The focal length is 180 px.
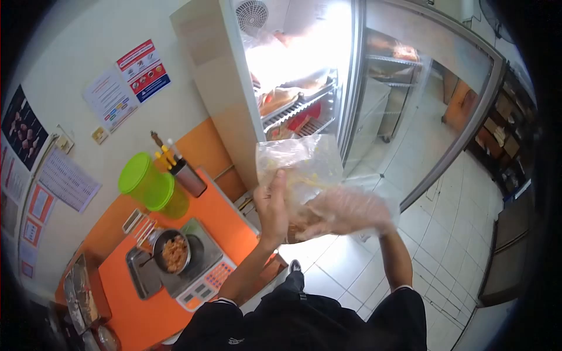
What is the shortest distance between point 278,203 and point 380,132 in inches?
77.34

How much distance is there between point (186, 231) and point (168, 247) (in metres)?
0.13

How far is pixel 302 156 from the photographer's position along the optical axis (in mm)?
289

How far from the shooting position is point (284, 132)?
0.78 m

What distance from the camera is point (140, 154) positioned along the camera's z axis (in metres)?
0.57

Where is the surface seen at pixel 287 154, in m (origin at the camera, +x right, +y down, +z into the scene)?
(0.027, -0.033, 0.296)

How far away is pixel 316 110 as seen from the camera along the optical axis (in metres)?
0.83

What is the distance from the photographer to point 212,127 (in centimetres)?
95.2

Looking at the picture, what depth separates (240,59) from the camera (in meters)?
0.34

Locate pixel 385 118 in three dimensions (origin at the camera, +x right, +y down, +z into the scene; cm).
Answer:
(118.7, -58.3, 152.1)

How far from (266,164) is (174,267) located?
0.63 m

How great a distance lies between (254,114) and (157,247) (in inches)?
25.73

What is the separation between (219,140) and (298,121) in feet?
1.57

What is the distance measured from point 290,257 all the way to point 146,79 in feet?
5.98

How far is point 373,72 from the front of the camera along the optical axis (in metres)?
0.65

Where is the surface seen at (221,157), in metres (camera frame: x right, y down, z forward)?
(-0.305, -0.109, 1.095)

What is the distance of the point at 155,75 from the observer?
26.09 inches

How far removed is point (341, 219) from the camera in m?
0.25
